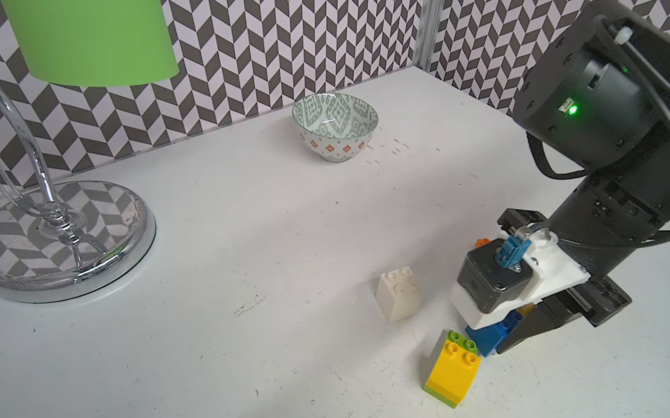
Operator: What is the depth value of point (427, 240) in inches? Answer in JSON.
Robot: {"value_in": 15.5}
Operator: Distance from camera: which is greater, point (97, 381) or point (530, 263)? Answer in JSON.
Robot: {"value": "point (97, 381)"}
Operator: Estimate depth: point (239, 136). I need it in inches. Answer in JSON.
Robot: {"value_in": 20.1}
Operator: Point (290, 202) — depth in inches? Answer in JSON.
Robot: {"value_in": 16.6}
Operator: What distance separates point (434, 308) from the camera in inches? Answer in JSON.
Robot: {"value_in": 12.9}
